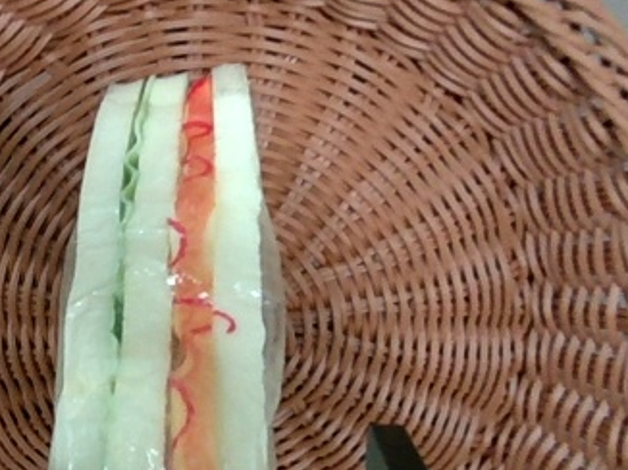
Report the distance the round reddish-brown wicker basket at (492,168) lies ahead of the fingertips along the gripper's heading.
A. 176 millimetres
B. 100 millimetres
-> B
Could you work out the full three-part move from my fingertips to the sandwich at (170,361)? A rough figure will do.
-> 4 millimetres to the right / 12 millimetres up / 13 millimetres forward
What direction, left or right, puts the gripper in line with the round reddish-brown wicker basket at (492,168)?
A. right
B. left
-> A
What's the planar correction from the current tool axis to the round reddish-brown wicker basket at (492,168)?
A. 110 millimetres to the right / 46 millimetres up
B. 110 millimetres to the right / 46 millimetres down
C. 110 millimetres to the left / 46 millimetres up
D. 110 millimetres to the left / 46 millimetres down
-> A
